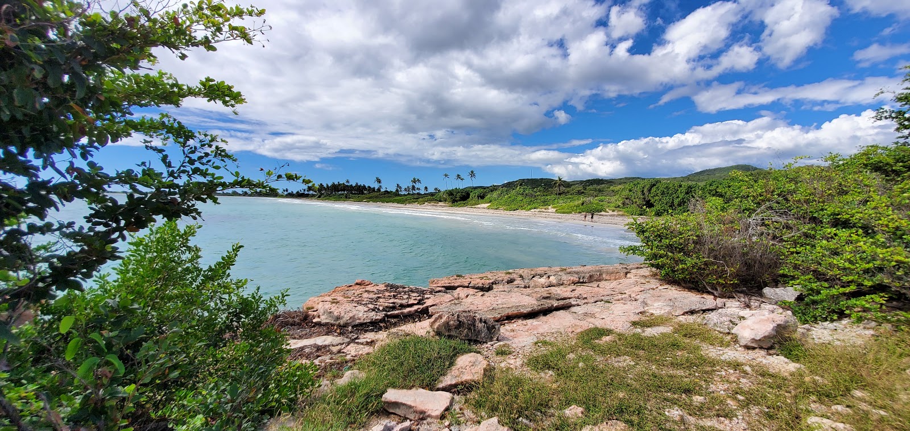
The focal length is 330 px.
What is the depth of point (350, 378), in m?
4.04
